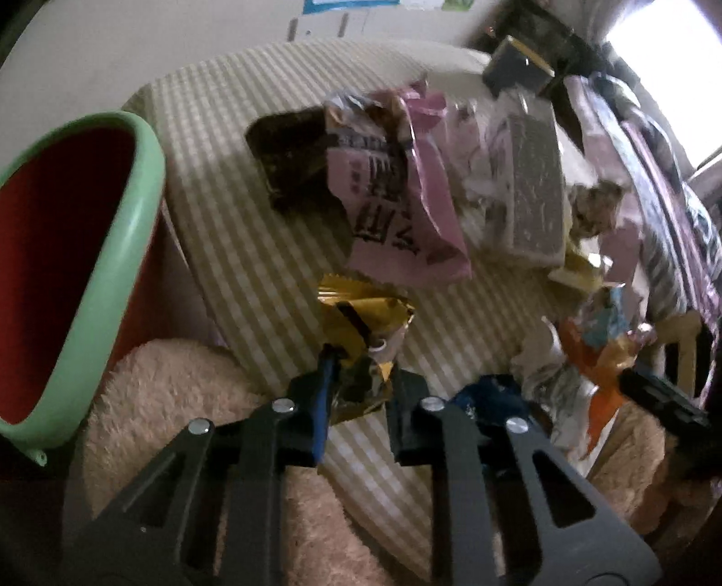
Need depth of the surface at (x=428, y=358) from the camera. Maybe 150 millimetres.
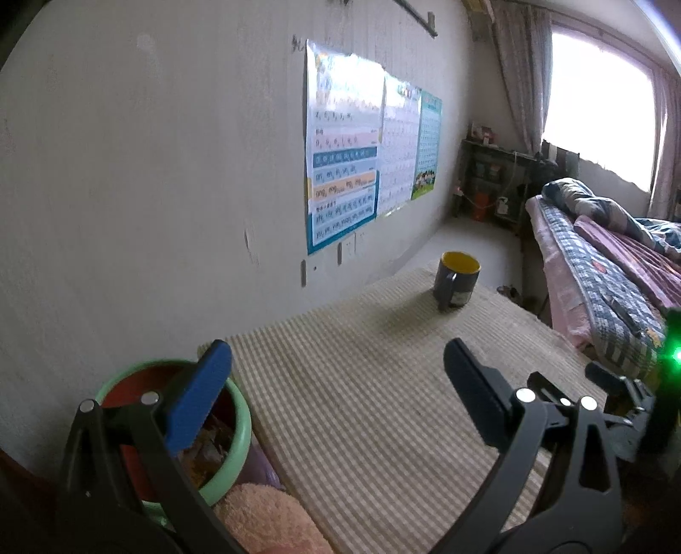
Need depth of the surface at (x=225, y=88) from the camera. Maybe 366 millimetres.
